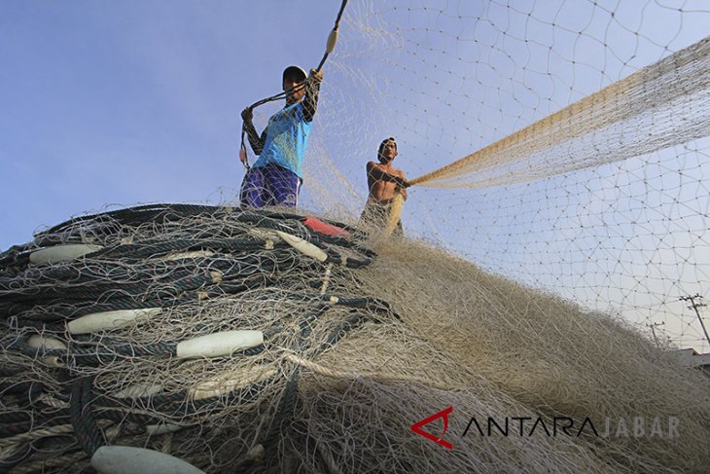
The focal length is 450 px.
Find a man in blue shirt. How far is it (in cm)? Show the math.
Position in the image: (282, 143)
Endpoints: (261, 206), (304, 71)
Apparent span = √((304 - 261)² + (206 - 71)²) = 142 px
Actual span ≈ 113.1 cm
Distance = focal length · actual span / apparent span = 450 · 113.1 / 142 = 358.4 cm
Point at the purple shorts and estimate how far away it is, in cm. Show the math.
Position in the image: (270, 187)
Endpoints: (241, 189), (300, 185)
Apparent span = √((300 - 241)² + (189 - 185)²) = 59 px
Actual span ≈ 45.7 cm
Distance = focal length · actual span / apparent span = 450 · 45.7 / 59 = 348.6 cm
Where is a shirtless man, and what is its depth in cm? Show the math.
Position in the image: (383, 185)
Endpoints: (378, 225), (390, 137)
Apparent span = √((390 - 378)² + (225 - 137)²) = 89 px
Actual span ≈ 79.3 cm
Distance = focal length · actual span / apparent span = 450 · 79.3 / 89 = 401.0 cm
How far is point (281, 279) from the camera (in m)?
2.01
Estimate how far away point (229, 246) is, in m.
1.97
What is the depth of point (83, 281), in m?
1.77
